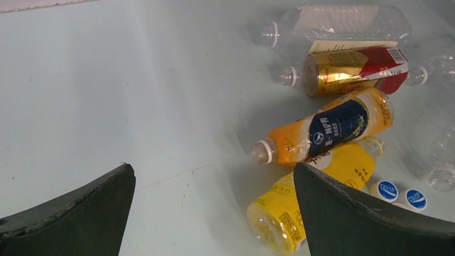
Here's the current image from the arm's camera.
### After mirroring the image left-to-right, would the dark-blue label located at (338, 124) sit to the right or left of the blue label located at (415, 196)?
right

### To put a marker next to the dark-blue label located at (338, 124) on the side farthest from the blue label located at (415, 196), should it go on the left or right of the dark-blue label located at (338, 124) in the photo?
left

